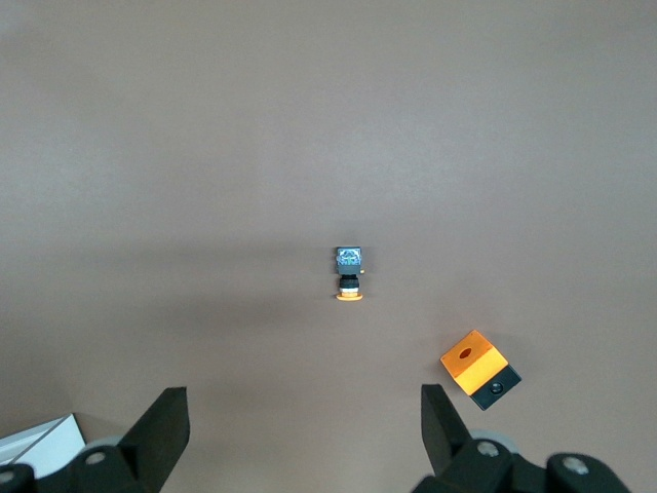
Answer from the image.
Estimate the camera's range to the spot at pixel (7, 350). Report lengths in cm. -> 61.6 cm
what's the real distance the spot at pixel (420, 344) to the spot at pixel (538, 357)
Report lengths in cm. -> 18.7 cm
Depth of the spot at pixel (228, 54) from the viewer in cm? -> 56.2 cm
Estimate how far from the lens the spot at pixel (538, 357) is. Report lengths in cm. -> 61.7 cm
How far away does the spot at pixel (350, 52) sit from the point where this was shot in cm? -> 56.2 cm
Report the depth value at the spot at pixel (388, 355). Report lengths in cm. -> 61.8 cm
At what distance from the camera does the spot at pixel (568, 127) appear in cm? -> 57.4 cm
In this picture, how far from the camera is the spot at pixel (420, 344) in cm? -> 61.5 cm
